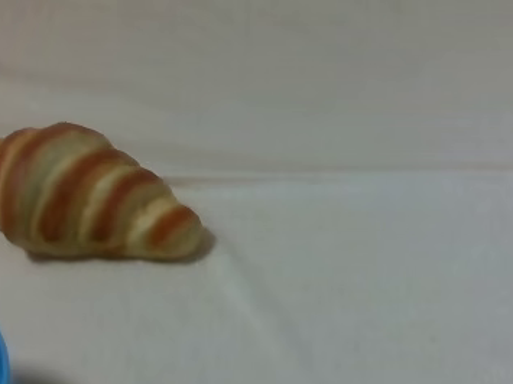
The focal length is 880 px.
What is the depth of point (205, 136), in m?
0.553
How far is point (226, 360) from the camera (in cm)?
44.6
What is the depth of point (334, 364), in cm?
44.4
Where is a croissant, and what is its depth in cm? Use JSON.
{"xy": [78, 194], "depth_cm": 46.7}
